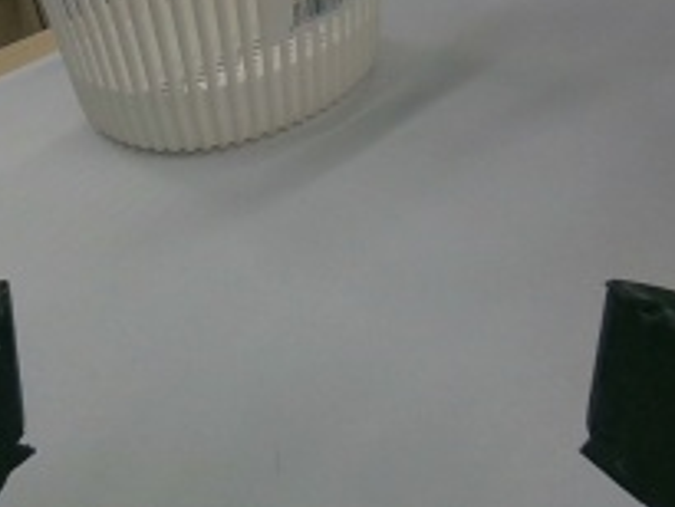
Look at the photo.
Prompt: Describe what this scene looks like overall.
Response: A ribbed, off-white container stands on a plain pale grey surface, with only its lower part in view at the top left. Two dark gripper fingers show at the left and right edges, and a bit of light brown edging is visible in the top left corner.

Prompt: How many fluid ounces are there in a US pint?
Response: 16 fluid ounces

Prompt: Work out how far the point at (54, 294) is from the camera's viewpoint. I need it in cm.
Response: about 24.5 cm

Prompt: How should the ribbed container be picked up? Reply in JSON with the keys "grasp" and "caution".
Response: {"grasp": "pinch the rim or one side wall", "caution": "keep it upright in case there is something inside, and don't squeeze too hard"}

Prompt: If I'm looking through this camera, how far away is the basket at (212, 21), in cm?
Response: about 27.8 cm

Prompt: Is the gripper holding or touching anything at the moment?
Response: No, the gripper is open with nothing between its fingers.

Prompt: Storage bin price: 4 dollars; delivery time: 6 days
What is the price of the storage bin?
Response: 4 dollars

